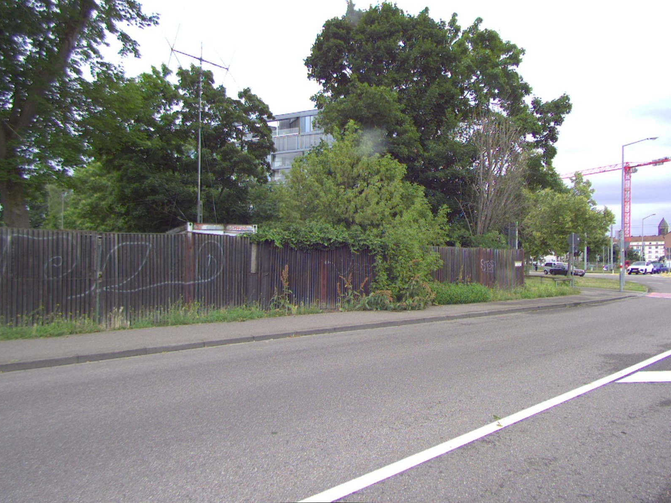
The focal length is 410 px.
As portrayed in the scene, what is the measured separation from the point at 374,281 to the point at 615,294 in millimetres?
13171

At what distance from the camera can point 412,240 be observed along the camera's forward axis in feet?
45.1

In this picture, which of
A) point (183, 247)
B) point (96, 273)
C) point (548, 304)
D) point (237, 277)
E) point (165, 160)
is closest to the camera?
point (96, 273)

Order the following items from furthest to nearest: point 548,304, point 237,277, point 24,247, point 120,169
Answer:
point 120,169 → point 548,304 → point 237,277 → point 24,247

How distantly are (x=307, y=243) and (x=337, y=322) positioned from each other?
2.94m

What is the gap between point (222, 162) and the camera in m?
26.3

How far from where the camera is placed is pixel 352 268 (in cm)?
1309

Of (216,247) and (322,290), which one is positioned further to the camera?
(322,290)

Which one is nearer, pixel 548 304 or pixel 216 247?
pixel 216 247

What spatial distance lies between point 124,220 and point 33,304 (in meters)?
23.6

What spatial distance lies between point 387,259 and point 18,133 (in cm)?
1313

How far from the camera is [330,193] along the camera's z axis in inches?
601

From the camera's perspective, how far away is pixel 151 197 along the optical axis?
85.5 feet

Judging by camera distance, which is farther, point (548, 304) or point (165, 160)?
point (165, 160)

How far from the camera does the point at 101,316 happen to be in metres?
8.68

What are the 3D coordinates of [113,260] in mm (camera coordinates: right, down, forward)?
(-4804, 189, 8806)

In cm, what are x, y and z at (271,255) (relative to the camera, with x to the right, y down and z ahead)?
(-175, 9, 1114)

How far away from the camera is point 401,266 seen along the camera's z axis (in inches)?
518

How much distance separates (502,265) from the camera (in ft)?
59.9

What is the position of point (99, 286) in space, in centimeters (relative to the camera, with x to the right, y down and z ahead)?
(-502, 71, 866)

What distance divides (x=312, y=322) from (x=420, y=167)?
1400 centimetres

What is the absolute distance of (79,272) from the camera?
8378mm

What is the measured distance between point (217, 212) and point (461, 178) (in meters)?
21.2
